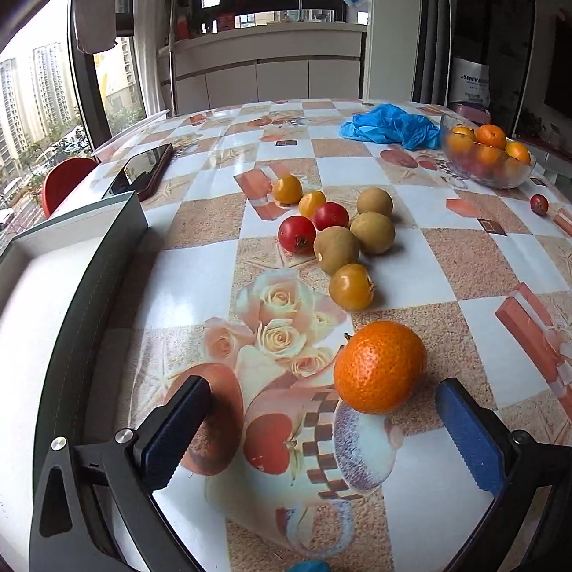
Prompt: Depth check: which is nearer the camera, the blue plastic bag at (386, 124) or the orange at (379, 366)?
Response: orange

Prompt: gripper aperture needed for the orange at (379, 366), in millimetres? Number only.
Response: 36

